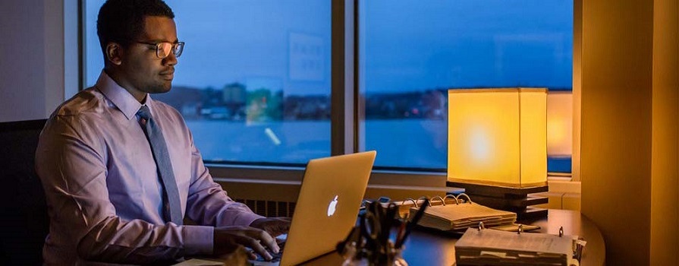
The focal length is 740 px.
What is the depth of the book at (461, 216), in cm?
201.2
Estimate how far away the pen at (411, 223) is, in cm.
116.5
